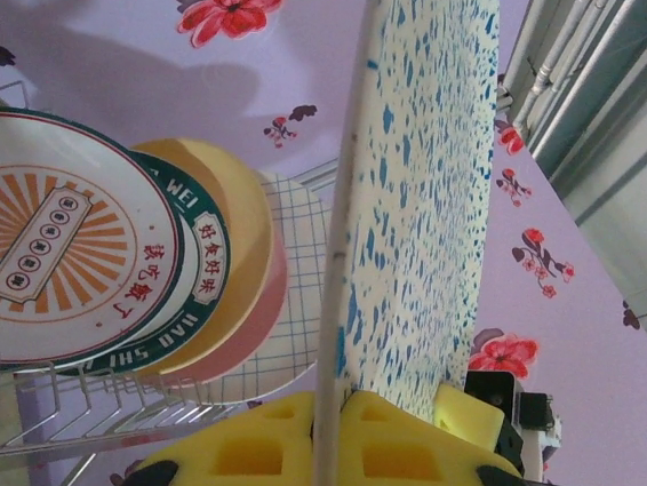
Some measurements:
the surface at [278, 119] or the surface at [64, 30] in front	The surface at [64, 30].
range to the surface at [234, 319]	32.6 centimetres.
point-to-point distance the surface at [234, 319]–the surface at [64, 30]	31.0 centimetres.
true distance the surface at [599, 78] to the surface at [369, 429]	353.1 centimetres.
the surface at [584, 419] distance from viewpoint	64.5 centimetres.
